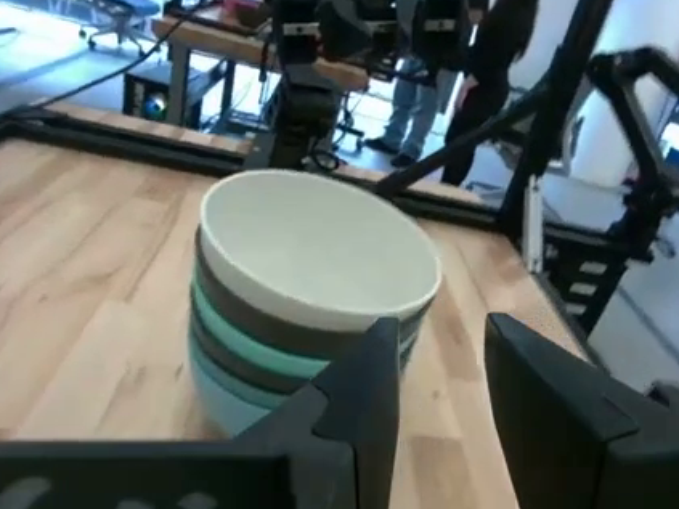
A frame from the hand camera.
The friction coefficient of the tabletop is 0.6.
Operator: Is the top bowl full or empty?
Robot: The top bowl looks empty.
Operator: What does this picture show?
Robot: A stack of bowls sits on a wooden tabletop in front of dark gripper fingers, with robot equipment and people standing in the background.
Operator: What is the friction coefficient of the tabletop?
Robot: The friction coefficient of the tabletop is 0.6.
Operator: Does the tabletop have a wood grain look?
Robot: Yes, it does.
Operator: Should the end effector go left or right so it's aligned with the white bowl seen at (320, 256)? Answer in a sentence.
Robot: The side of the gripper that the white bowl seen at (320, 256) is on is the left.
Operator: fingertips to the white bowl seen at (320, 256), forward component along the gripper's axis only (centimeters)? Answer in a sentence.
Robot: Only counting the approach direction, the white bowl seen at (320, 256) is forward of the fingertip plane by 25.2 centimetres.
